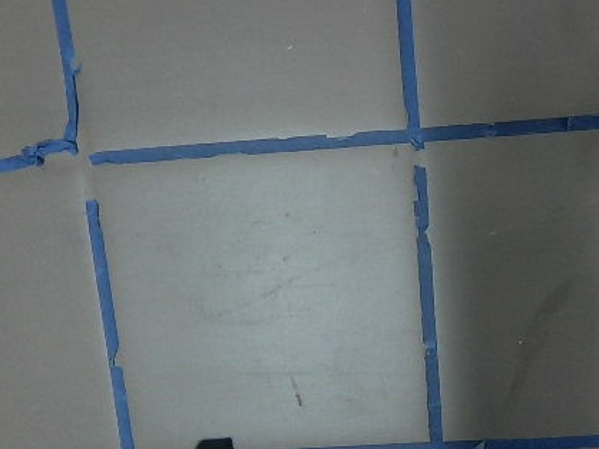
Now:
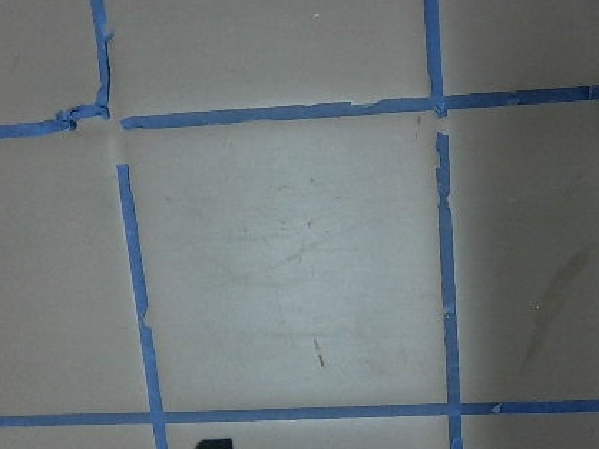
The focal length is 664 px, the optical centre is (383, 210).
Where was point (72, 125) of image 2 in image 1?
[39, 161]
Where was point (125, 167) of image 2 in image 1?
[94, 203]
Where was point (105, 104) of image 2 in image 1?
[73, 138]
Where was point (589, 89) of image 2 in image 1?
[567, 121]
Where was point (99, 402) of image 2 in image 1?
[68, 446]
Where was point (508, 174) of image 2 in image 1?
[487, 207]
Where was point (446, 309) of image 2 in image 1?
[427, 345]
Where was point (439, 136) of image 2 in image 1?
[416, 169]
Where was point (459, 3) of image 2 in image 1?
[435, 35]
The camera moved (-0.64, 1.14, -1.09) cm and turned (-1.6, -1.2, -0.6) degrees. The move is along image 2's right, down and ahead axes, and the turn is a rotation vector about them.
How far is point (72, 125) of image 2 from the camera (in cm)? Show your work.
In image 1: (39, 161)
Lens distortion: small
Corrected for the turn = (39, 161) rotated by (1.6, 1.2, 0.6) degrees = (56, 139)
Parallax in x = 56 - 72 = -16 px
Pixels from centre = 56 - 383 = -327 px
Depth = (focal length * move right - pixels from centre * move ahead) / parallax = (664 * (-0.64) - (-327) * (-1.09)) / (-16) = (-424.96 - 356.43) / (-16) = -781.39 / (-16) = 48.8 cm
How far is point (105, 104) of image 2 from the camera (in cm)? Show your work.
In image 1: (73, 138)
Lens distortion: small
Corrected for the turn = (73, 138) rotated by (1.6, 1.2, 0.6) degrees = (90, 117)
Parallax in x = 90 - 105 = -15 px
Pixels from centre = 90 - 383 = -293 px
Depth = (focal length * move right - pixels from centre * move ahead) / parallax = (664 * (-0.64) - (-293) * (-1.09)) / (-15) = (-424.96 - 319.37) / (-15) = -744.33 / (-15) = 49.6 cm
